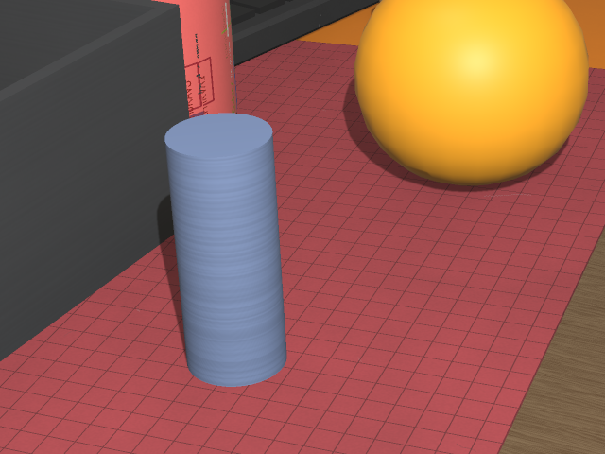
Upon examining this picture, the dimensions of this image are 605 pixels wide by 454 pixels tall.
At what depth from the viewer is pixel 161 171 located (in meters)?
0.494

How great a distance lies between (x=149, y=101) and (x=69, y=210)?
4.7 cm

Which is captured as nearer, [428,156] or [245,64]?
[428,156]

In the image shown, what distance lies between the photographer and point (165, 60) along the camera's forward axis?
48.4cm

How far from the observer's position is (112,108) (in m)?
0.465

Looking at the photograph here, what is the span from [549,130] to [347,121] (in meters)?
0.106

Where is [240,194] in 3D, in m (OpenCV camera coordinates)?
(-0.016, -0.008, 0.399)

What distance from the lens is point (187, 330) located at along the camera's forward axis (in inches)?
16.75

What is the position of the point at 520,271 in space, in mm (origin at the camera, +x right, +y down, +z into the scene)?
(67, 14, 474)

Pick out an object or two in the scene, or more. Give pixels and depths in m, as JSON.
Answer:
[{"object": "cylinder", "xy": [227, 247], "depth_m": 0.405}]

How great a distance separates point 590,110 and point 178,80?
173 millimetres

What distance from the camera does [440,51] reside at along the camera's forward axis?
1.594 ft

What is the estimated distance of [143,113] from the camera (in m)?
0.479

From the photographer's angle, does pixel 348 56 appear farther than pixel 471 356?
Yes

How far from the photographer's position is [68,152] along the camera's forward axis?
45.1 cm

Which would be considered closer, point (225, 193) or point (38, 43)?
point (225, 193)

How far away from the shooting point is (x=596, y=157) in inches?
21.42

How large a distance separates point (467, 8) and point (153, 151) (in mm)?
110
